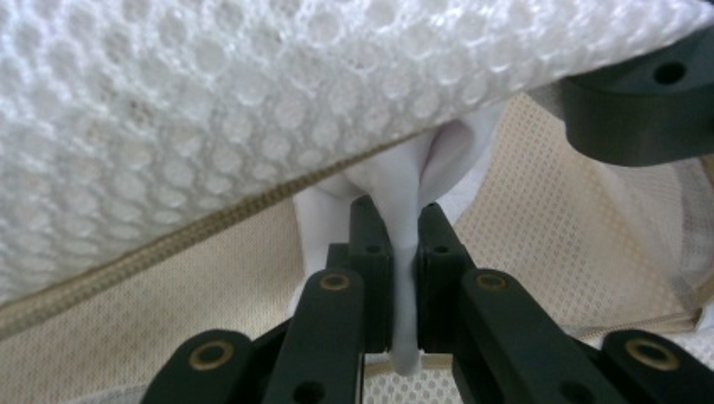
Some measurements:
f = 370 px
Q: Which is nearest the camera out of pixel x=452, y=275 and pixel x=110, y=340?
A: pixel x=452, y=275
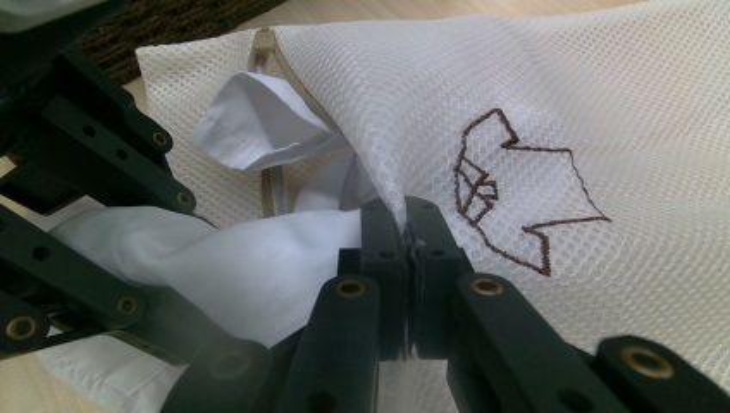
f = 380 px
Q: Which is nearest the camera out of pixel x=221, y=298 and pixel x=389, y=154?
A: pixel x=221, y=298
